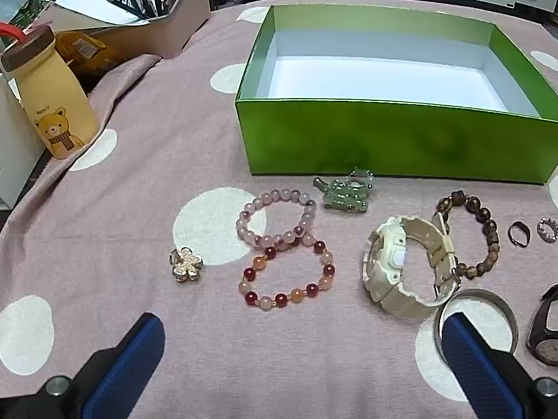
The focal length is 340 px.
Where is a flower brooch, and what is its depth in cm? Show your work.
Pixel: (186, 263)
Endpoints: (184, 246), (189, 281)
Apparent span = sqrt((189 - 184)**2 + (281 - 246)**2) = 35 px
Physical span ~ 2.4 cm
Depth = focal length * physical span / apparent span = 340 * 2.4 / 35 = 23.3 cm
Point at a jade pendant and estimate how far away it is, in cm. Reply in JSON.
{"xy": [349, 194], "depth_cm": 25.2}
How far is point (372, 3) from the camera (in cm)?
50.8
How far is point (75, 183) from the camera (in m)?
0.28
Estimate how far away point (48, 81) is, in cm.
24.6
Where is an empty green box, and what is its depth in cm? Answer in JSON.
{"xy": [407, 144], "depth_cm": 23.7}
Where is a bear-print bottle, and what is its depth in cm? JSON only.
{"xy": [53, 94], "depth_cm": 25.6}
